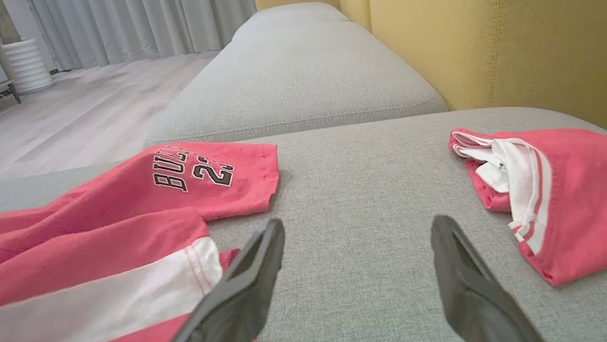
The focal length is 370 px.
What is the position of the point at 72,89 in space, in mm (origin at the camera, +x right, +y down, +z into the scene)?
(-1712, -603, 2985)

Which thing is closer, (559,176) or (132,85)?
(559,176)

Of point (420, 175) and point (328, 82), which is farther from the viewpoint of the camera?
point (328, 82)

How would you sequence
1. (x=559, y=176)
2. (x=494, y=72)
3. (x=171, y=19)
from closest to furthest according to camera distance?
1. (x=559, y=176)
2. (x=494, y=72)
3. (x=171, y=19)

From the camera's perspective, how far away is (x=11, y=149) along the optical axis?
6.153 feet

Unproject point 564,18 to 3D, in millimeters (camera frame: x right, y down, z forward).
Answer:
(384, -227, 502)

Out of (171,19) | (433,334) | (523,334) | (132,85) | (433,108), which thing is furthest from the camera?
(171,19)

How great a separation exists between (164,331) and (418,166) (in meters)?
0.239

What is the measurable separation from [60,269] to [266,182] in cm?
15.4

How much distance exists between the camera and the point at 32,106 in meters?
2.630

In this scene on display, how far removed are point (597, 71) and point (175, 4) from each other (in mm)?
3663

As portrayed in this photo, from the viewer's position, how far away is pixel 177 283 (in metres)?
0.230

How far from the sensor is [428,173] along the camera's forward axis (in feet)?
1.033

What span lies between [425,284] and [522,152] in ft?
0.404

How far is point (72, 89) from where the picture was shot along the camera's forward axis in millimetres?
2941

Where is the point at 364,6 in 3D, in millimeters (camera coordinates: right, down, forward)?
(277, -732, 1655)

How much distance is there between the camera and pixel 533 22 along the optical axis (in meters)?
0.511

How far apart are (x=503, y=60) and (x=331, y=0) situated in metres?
2.344

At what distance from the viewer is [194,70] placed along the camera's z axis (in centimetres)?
289.2

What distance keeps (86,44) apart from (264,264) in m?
4.275

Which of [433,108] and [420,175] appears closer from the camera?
[420,175]

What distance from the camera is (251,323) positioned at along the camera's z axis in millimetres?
80

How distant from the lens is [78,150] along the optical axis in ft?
5.588
